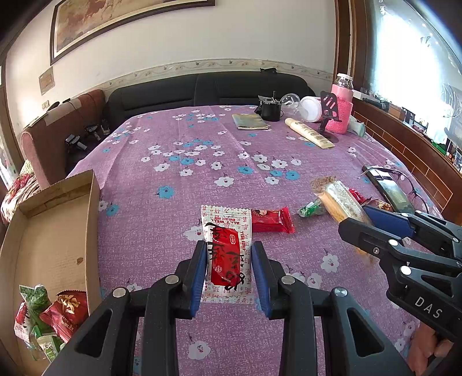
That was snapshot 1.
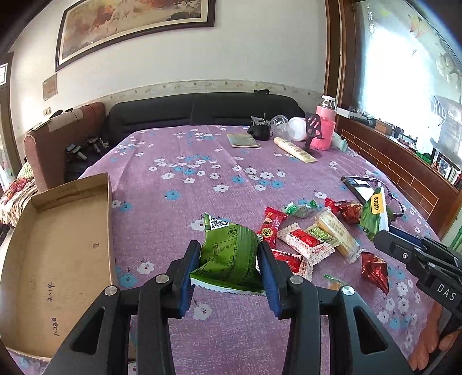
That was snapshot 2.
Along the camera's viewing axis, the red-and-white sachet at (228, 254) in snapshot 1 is 4.4 in out.
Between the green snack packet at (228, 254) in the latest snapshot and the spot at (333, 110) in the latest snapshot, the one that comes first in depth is the green snack packet at (228, 254) in the latest snapshot.
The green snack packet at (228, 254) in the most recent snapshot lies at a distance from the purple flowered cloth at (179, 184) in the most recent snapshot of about 9.6 in.
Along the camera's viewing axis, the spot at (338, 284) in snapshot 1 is 5.5 in out.
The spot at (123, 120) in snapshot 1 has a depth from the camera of 47.5 in.
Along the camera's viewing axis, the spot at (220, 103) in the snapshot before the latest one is 48.6 in out.
